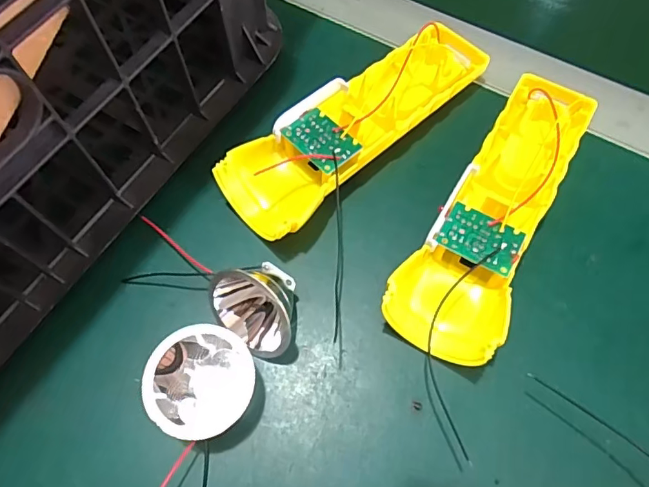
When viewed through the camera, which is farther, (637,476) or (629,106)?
(629,106)

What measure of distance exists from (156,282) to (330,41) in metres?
0.184

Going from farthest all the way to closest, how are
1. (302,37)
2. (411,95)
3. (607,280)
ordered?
(302,37) > (411,95) > (607,280)

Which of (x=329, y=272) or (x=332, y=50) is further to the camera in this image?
(x=332, y=50)

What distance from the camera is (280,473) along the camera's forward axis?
21.2 centimetres

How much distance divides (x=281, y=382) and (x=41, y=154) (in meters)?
0.140

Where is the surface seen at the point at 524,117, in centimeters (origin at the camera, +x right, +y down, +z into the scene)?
(10.8, -6.8, 26.7)

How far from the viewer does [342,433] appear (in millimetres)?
219

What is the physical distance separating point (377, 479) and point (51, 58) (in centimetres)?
21.4

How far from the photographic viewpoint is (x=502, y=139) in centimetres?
26.6

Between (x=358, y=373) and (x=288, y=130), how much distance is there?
0.124 metres

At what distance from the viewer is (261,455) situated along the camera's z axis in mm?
215

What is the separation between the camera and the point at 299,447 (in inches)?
8.50

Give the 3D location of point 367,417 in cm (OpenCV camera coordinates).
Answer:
(1.9, 7.8, 22.2)

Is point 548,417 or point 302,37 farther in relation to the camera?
point 302,37

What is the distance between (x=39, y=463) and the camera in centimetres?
21.6

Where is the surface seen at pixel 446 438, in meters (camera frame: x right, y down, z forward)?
(0.053, 0.086, 0.217)

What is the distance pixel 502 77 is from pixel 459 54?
0.030 meters

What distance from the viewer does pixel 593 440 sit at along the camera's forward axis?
21.5cm

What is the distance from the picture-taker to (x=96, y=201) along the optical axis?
25.5 cm

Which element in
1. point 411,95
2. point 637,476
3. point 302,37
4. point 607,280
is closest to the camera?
point 637,476

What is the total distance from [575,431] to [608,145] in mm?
155

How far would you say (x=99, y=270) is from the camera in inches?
9.67
